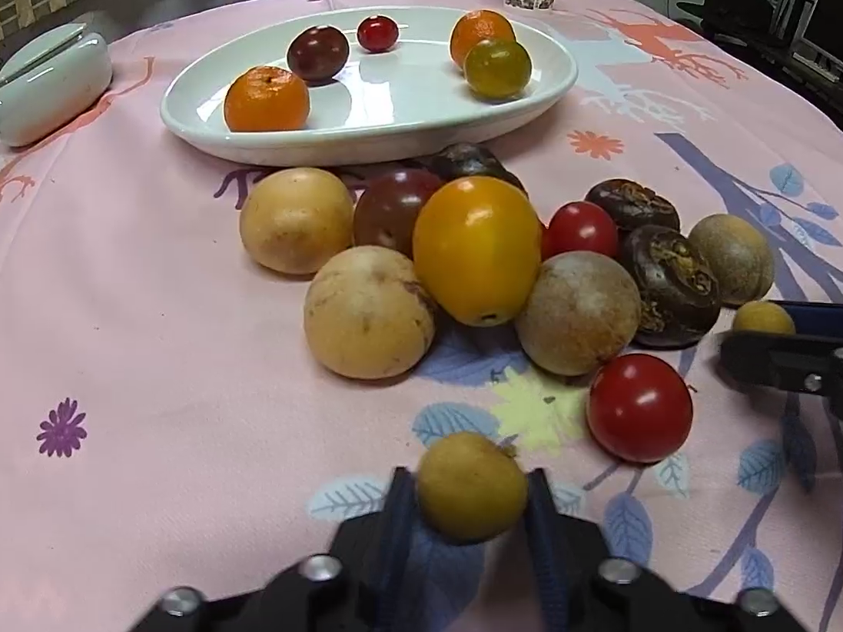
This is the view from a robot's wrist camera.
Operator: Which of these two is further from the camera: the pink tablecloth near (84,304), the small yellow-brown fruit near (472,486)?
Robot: Of the two, the pink tablecloth near (84,304) and the small yellow-brown fruit near (472,486), the farther is the pink tablecloth.
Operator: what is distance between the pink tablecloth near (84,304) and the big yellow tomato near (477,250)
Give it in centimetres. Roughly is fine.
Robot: The big yellow tomato near (477,250) lies at a distance from the pink tablecloth near (84,304) of about 18 cm.
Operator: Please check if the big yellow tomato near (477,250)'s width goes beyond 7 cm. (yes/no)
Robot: No.
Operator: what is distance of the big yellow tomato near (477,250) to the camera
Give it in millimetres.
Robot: The big yellow tomato near (477,250) lies at roughly 121 mm from the camera.
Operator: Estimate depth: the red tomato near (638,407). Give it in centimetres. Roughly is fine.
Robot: The red tomato near (638,407) has a depth from the camera of 12 cm.
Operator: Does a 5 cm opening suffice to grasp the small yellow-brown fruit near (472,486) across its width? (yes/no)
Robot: Yes.
